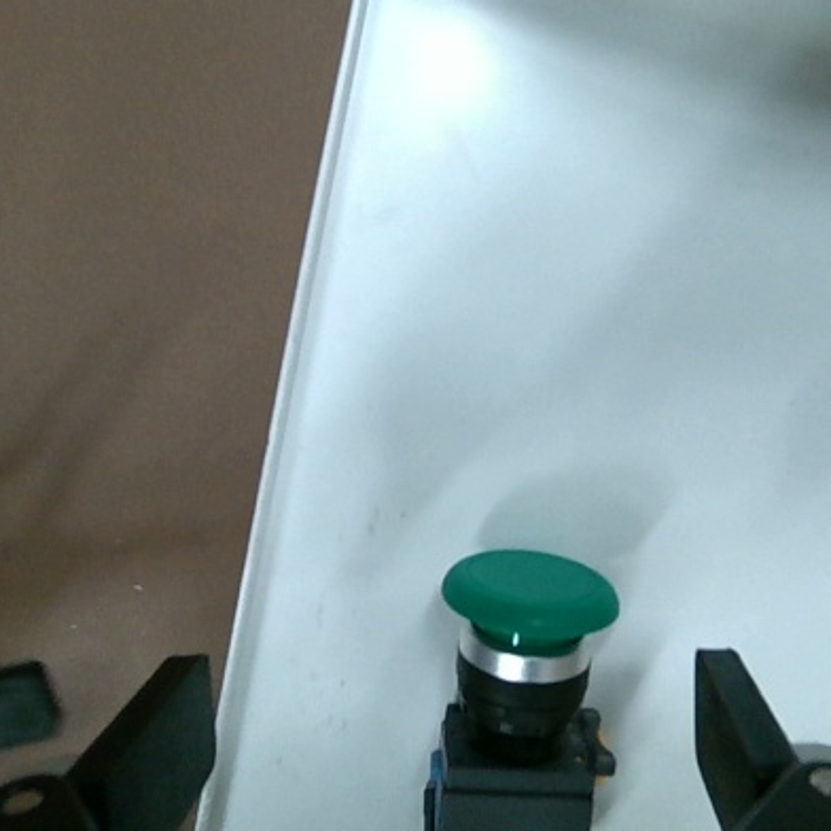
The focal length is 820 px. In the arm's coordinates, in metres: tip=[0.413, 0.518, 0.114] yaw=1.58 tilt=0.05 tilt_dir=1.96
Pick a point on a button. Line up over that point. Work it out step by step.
Button: at (531, 598)
Going straight down, the gripper lands at: (454, 642)
Offset right in the image ≈ 0.016 m
Offset up in the image ≈ 0.010 m
Image right, in the arm's axes = (cos(yaw), sin(yaw)) = (cos(1.58), sin(1.58)) = (-0.009, 1.000)
Image up, in the arm's axes = (-sin(yaw), cos(yaw)) = (-1.000, -0.009)
Move = offset right × image right + offset up × image up = 0.016 × (-0.009, 1.000) + 0.010 × (-1.000, -0.009) = (-0.010, 0.016) m
Goal = tip + move = (0.413, 0.518) + (-0.010, 0.016) = (0.403, 0.534) m
Length of the move = √((-0.010)² + 0.016²) = 0.019 m
Lined up before moving (within 0.02 m)? 0.019 < 0.02, so yes
